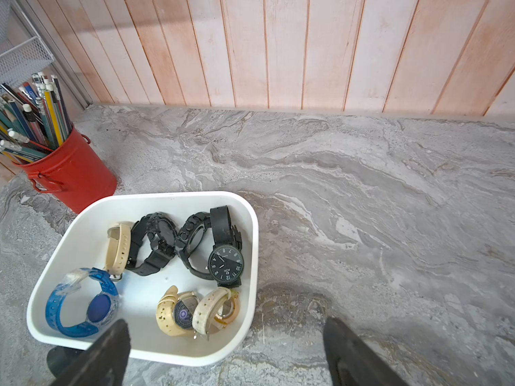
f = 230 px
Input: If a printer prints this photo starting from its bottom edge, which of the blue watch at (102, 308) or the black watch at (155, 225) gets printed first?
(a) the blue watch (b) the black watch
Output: a
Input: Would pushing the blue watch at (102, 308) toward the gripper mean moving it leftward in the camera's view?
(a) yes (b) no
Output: b
